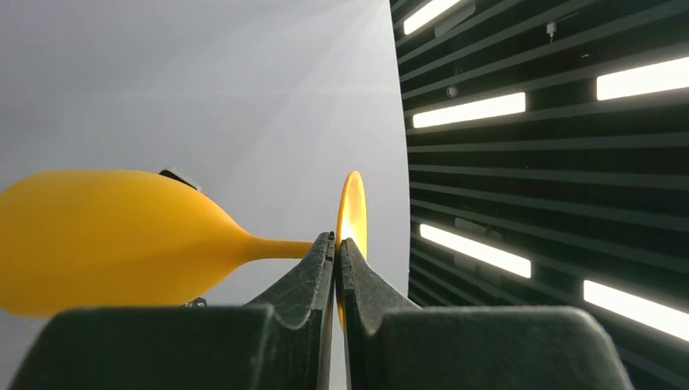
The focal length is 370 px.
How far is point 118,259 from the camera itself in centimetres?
15.6

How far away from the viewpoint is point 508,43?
206.3cm

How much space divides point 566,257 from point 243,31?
1988 mm

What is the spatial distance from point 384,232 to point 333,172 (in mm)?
179

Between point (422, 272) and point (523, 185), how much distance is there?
1.445m

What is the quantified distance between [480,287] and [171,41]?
2.490m

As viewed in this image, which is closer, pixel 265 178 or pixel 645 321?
pixel 265 178

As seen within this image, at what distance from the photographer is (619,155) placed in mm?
1670

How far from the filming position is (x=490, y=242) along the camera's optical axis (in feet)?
8.001

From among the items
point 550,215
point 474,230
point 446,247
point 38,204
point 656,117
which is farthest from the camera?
point 446,247

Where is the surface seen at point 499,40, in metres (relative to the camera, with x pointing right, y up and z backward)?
(0.883, 0.880, -2.094)

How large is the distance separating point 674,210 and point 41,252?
201.3 cm

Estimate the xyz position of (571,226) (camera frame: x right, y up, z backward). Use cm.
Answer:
(118.6, -16.6, -191.0)

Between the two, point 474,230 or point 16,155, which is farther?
point 474,230

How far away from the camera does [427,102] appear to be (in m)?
2.896

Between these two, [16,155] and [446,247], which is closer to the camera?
[16,155]

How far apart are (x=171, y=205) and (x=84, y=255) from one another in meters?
0.040

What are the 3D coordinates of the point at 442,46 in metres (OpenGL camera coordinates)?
(0.700, 1.060, -2.628)

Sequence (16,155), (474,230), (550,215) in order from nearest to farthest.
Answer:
(16,155) < (550,215) < (474,230)

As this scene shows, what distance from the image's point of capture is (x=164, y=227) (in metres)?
0.164

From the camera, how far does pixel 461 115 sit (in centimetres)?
241.0

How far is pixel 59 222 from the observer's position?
0.154 metres

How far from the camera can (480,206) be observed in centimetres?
251.5
